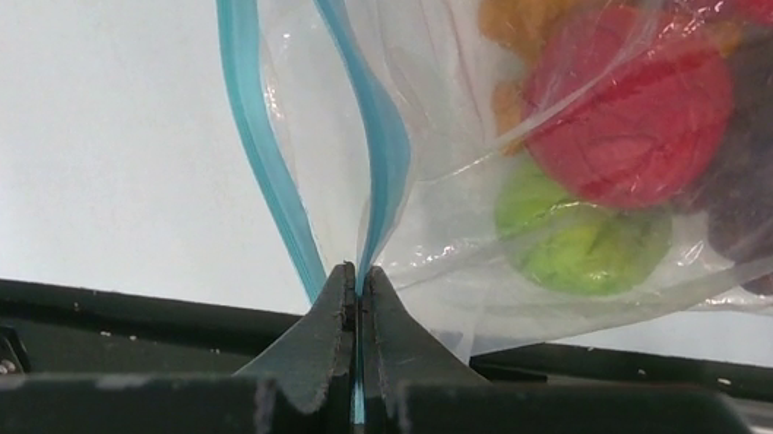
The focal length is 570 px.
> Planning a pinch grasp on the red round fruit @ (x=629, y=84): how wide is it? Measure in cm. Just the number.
7.9
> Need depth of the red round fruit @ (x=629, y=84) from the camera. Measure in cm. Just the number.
22.1
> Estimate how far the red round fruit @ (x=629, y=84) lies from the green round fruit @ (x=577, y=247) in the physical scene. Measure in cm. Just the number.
8.1
